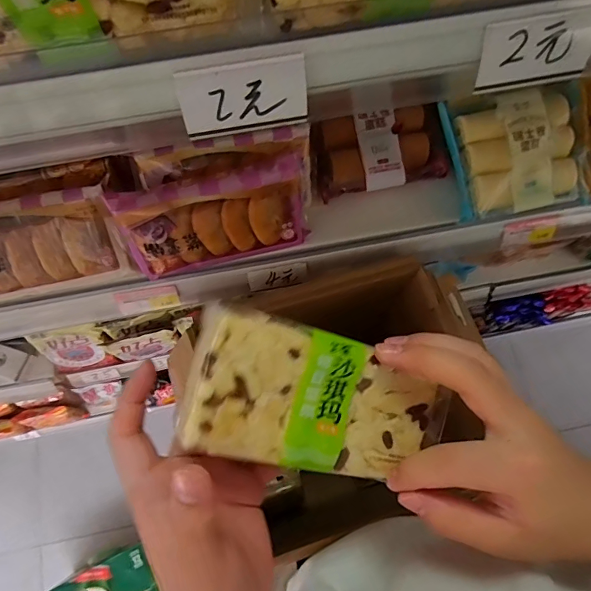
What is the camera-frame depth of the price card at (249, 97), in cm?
24.5
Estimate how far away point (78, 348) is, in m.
0.79
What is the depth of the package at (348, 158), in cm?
52.9
